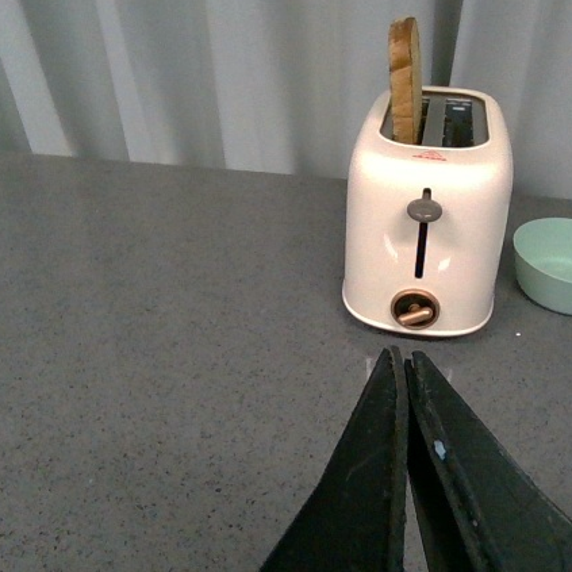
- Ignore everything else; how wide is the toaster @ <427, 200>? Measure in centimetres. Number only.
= 11.9
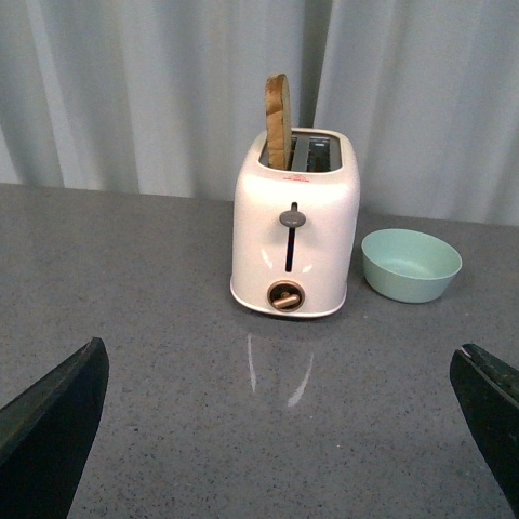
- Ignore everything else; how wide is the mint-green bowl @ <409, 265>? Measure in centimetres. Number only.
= 11.6
